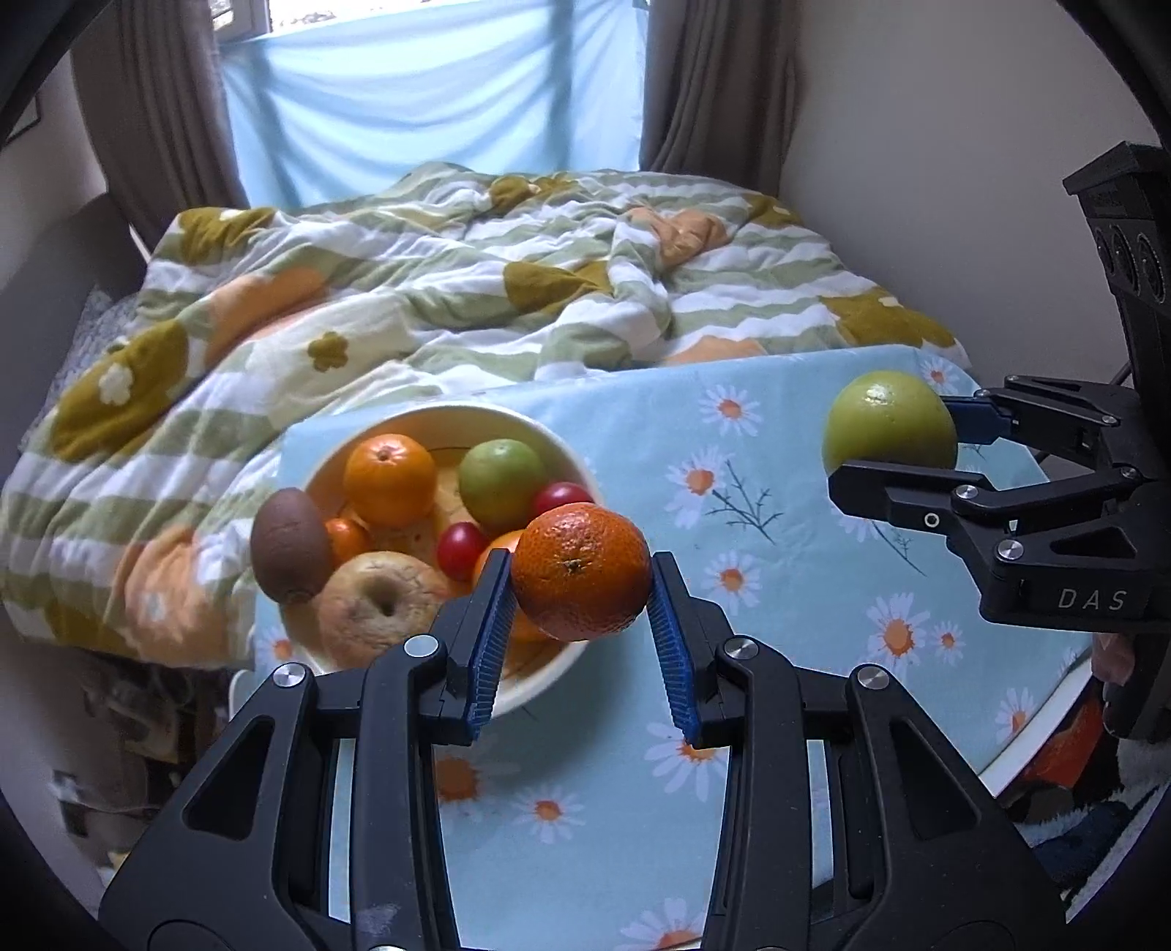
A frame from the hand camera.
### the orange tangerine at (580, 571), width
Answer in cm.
3.4

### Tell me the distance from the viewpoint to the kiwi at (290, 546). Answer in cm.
19.0

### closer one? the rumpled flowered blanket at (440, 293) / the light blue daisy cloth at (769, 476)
light blue daisy cloth

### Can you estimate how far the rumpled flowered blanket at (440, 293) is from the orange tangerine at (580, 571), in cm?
66.3

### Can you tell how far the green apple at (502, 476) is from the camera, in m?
0.238

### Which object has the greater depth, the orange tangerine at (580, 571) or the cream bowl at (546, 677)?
cream bowl

